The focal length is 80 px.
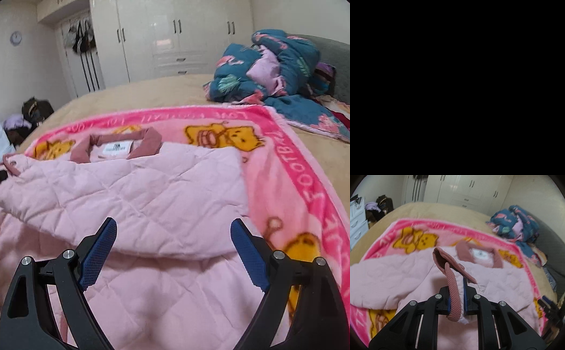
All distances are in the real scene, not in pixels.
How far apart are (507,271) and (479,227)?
1.905 ft

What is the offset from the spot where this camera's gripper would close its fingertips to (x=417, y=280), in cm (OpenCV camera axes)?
(-11.1, 1.8, 7.5)

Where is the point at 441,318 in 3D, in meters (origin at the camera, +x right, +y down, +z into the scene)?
(-0.040, 0.139, 0.162)

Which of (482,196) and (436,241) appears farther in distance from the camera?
(482,196)

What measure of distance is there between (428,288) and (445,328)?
117mm

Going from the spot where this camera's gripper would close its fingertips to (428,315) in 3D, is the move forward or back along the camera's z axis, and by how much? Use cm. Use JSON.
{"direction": "back", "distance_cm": 7.9}

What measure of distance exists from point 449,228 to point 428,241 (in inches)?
7.81

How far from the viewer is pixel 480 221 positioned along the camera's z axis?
3.101 ft

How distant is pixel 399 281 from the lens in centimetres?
17.8

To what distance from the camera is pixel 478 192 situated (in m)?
1.725

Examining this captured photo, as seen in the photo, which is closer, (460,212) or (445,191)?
(460,212)

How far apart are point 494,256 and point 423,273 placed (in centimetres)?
32.9

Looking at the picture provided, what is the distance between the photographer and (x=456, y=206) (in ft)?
4.007

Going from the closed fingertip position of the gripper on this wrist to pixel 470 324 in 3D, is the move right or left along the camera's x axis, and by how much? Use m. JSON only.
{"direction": "right", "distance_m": 0.034}

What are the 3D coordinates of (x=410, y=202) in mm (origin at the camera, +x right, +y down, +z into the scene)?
(-1702, -2117, 2070)

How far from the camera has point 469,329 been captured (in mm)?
155

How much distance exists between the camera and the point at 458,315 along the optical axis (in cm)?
6.9

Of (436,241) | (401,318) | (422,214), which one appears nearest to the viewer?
(401,318)

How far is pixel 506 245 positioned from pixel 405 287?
74.0cm

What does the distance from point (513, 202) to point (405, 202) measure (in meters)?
3.602

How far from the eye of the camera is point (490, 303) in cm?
6.5

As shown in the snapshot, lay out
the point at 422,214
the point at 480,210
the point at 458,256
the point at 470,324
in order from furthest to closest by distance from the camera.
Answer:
the point at 480,210 → the point at 422,214 → the point at 458,256 → the point at 470,324

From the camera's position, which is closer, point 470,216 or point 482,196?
point 470,216

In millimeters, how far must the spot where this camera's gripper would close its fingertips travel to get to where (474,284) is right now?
33

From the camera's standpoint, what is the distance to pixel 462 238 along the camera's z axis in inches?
18.69

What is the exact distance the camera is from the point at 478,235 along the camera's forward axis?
558mm

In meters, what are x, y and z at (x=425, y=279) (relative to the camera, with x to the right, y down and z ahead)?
(-0.088, 0.053, 0.216)
